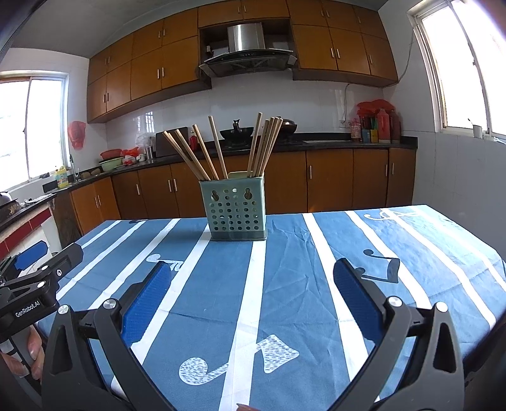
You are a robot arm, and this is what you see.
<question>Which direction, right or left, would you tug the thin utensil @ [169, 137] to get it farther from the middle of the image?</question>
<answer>left</answer>
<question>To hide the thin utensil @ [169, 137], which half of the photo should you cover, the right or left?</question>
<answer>left</answer>
